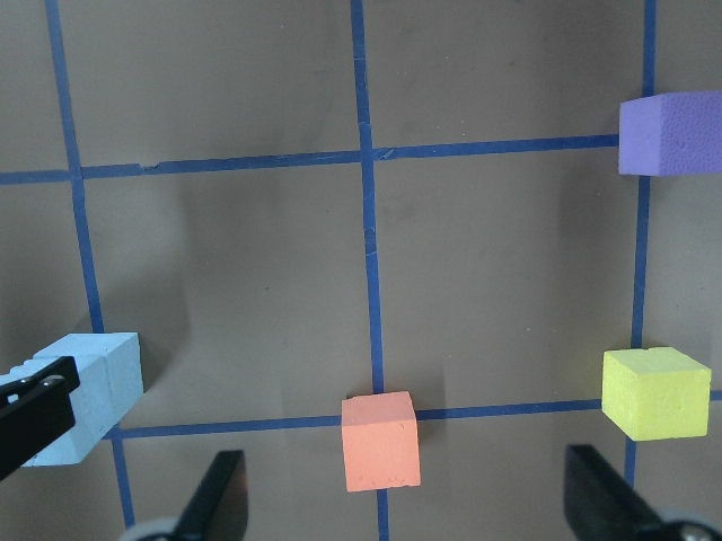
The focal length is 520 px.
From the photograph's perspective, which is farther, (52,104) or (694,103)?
(52,104)

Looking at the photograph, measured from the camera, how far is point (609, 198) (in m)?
0.450

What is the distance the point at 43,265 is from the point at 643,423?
1.710 feet

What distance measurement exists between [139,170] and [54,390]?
20.3 cm

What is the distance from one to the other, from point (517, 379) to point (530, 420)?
0.044 meters

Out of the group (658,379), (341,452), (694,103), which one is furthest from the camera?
(341,452)

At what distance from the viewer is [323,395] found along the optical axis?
48.1 cm

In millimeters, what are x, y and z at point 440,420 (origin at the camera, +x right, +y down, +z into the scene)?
(72, 140, 487)

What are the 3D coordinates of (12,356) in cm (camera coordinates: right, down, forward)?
(-31.5, 7.8, 46.9)

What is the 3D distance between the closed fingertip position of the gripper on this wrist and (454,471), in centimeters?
37.0

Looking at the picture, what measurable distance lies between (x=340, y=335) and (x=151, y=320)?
0.548 ft

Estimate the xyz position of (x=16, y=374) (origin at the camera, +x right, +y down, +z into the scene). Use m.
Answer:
(-0.246, 0.074, 0.371)

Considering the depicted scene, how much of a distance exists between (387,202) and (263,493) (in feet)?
0.979

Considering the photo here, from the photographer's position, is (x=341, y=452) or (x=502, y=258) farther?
(x=341, y=452)

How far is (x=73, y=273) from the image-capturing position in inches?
17.94

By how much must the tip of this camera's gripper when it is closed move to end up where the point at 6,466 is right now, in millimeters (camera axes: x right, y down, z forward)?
(-193, 42, 104)

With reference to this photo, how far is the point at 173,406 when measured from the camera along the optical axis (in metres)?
0.481

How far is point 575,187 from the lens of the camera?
0.448 meters

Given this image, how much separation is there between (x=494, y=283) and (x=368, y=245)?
11.7cm

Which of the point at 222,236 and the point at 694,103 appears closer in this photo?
the point at 694,103

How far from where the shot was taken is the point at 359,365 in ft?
1.561

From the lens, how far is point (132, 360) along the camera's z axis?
1.488 feet

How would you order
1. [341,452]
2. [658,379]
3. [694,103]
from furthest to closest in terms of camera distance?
[341,452]
[658,379]
[694,103]

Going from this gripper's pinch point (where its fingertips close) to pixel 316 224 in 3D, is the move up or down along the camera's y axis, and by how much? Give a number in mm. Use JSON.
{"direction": "up", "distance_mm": 97}

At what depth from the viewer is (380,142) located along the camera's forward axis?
43.8 centimetres

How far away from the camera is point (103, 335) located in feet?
1.503

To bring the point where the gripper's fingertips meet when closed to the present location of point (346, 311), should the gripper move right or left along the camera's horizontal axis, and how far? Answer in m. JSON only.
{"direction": "left", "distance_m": 0.026}
